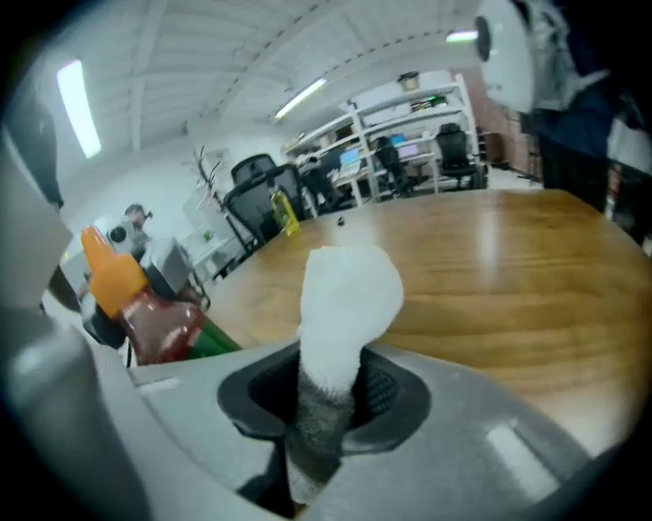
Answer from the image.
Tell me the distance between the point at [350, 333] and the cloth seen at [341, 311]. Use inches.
0.5 inches

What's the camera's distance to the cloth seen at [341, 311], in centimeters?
7.4 centimeters

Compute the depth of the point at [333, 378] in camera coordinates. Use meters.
0.072 meters

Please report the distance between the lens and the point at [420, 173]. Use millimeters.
1789 millimeters

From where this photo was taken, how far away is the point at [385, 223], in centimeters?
31.6 centimeters

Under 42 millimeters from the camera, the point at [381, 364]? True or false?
false

